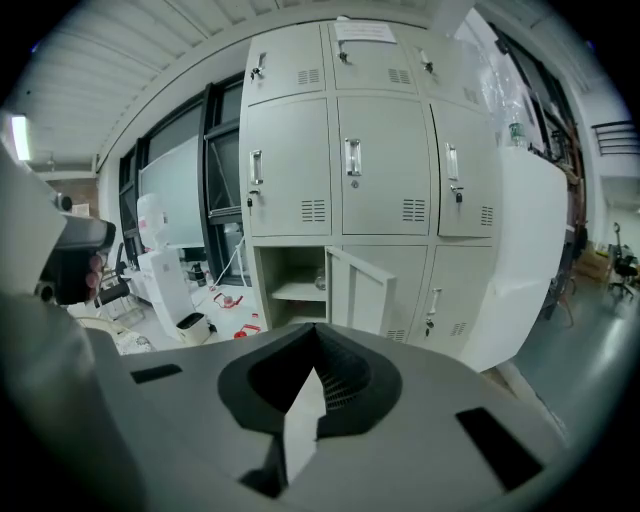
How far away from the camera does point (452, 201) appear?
34.8 cm

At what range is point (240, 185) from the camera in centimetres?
43.7

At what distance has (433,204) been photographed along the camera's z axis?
0.365 metres

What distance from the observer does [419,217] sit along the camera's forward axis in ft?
1.253

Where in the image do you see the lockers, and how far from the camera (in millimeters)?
(344, 169), 384 millimeters

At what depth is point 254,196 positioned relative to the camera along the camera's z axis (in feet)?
1.442

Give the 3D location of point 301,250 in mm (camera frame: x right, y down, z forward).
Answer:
(-85, -2, 820)

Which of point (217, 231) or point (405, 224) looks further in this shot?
point (217, 231)

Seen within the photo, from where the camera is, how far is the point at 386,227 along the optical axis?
1.330 ft

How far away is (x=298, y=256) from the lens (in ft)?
2.727

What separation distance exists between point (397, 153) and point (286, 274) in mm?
677

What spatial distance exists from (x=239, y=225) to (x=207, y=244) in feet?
1.237

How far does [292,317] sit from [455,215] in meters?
0.810

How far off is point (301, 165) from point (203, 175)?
138.2cm

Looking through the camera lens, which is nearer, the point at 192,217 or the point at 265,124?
the point at 265,124

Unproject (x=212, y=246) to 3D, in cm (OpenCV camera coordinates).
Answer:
(-105.4, -4.4, 134.2)

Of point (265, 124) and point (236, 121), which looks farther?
point (236, 121)

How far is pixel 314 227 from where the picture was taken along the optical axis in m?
0.436
